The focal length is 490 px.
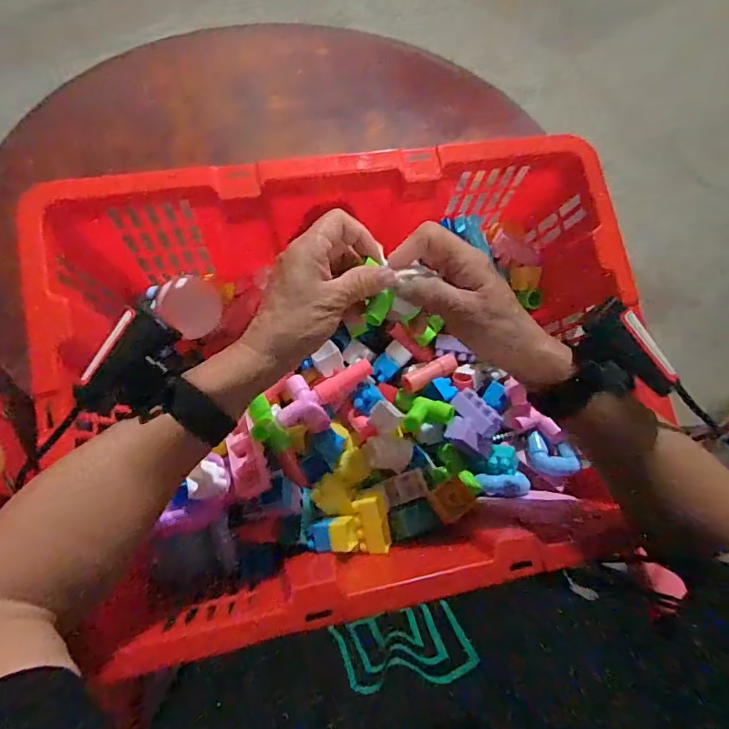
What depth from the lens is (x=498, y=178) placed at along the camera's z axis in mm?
452

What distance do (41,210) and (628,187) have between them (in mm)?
1626

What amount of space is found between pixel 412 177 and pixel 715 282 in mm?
1395

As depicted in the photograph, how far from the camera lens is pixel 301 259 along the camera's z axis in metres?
0.33

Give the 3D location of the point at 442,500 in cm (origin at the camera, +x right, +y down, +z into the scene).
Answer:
(6.7, 11.8, 43.0)

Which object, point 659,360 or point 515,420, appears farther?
point 515,420

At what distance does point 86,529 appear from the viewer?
28.6 centimetres

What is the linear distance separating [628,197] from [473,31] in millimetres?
853

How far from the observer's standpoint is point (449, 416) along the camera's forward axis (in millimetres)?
457

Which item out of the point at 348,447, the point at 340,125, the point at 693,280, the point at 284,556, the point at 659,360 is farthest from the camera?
the point at 693,280

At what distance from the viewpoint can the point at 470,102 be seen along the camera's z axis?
77.2 cm

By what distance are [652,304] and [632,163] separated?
44.1 centimetres

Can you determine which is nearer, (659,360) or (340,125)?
(659,360)

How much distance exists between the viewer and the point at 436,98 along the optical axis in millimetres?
770

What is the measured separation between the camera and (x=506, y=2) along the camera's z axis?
1819 millimetres

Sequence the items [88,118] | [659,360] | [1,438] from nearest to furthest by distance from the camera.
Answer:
[659,360] → [1,438] → [88,118]

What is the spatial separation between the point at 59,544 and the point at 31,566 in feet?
0.05

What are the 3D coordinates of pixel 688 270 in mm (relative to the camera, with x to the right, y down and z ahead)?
(957, -278, 1460)

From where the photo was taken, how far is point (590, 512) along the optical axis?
41.5 cm

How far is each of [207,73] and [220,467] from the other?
63.2 centimetres

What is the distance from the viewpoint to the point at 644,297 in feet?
5.27

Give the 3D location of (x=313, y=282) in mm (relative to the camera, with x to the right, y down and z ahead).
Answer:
(-33, -53, 324)
